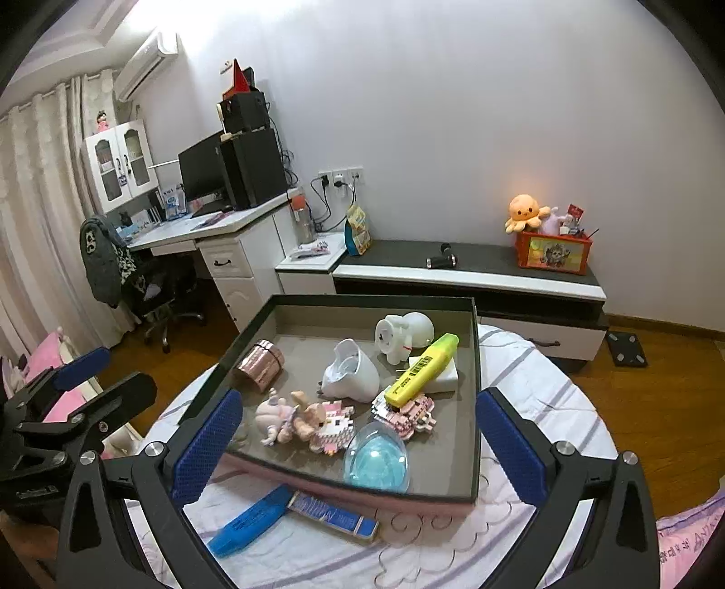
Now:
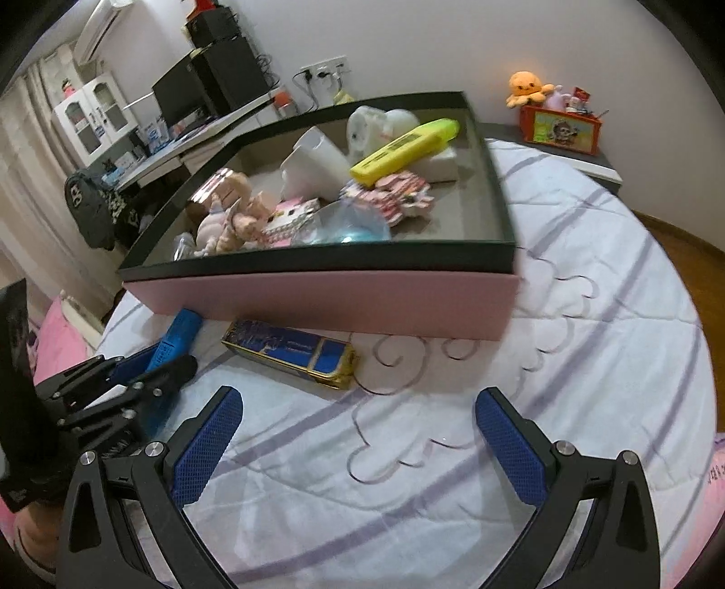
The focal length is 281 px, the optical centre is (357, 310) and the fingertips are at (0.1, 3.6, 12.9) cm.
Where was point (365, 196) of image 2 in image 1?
[391, 418]
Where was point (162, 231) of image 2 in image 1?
[215, 389]
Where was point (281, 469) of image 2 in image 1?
[333, 582]
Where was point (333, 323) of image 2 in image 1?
[367, 506]
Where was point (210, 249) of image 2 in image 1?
[273, 439]
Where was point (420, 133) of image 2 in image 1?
[432, 355]
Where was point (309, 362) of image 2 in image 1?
[354, 529]
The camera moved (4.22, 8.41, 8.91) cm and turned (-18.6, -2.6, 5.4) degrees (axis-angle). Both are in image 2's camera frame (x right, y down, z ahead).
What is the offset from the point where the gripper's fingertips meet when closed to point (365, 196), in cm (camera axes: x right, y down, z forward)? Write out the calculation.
Same point in image 1: (391, 418)
Lens distortion: too large to triangulate
Estimated depth: about 16.5 cm
Right of the camera: about 0.5 cm
Down from the camera: about -7.1 cm
Offset = (right, down, depth) - fingertips = (0.5, -7.1, 16.5) - (0.1, 3.6, 12.9) = (0.4, -10.7, 3.6) cm
Between the fingers? no
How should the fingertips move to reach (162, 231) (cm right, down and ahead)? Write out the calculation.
Same point in image 1: (215, 389)
Lens distortion: too large to triangulate
Estimated depth: about 21.2 cm
Right of the camera: about -18.6 cm
Down from the camera: about -7.5 cm
Offset = (right, down, depth) - fingertips = (-18.6, -7.5, 21.2) - (0.1, 3.6, 12.9) = (-18.7, -11.1, 8.3) cm
Between the fingers? no
